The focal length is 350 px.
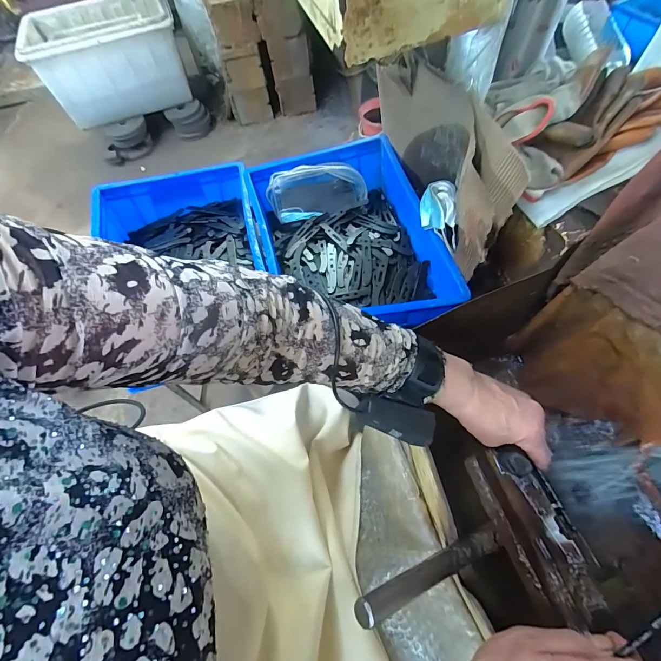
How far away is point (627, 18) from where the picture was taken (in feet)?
2.032

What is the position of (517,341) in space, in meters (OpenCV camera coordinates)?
(0.288, 0.016, 0.545)

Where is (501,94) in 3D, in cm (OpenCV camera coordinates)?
(24.0, -33.1, 49.7)

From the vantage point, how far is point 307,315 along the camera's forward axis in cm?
27.0

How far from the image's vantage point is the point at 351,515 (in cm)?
50.6

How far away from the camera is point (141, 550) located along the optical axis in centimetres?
17.3

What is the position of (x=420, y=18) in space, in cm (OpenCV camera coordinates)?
(9.2, -32.2, 36.6)

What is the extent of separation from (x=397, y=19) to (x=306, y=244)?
0.412m

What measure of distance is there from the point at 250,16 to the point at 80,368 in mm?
2154

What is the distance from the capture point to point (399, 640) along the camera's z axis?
0.423m

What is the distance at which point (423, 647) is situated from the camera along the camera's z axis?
1.358 feet

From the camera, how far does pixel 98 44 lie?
5.258ft

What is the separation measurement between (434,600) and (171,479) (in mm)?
362

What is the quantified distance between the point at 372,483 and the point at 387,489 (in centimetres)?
4.1

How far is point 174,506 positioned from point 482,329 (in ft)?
1.655

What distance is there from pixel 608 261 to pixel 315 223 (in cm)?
52.7

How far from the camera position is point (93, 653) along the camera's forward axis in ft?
0.477

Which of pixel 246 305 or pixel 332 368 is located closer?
pixel 246 305

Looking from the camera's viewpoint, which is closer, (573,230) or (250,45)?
(573,230)

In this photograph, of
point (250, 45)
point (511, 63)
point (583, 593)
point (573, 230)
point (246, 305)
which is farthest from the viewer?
point (250, 45)

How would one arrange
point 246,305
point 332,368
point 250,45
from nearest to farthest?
point 246,305, point 332,368, point 250,45

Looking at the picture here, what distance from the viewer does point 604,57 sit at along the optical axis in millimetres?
443
